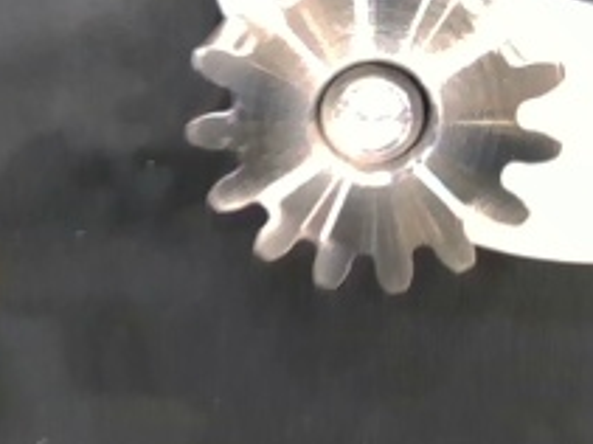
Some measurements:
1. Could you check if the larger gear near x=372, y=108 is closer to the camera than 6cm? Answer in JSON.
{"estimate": false}
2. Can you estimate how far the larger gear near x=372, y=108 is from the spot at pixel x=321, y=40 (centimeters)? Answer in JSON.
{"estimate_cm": 1.1}
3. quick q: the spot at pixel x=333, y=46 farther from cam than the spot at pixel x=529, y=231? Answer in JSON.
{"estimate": false}
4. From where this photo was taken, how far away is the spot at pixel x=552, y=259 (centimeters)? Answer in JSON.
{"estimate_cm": 16.8}
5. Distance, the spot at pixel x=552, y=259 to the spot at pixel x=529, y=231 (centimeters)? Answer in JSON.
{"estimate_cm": 0.7}
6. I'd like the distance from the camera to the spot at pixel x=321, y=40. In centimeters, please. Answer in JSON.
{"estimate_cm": 11.5}
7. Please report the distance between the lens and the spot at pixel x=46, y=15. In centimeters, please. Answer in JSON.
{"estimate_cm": 16.0}
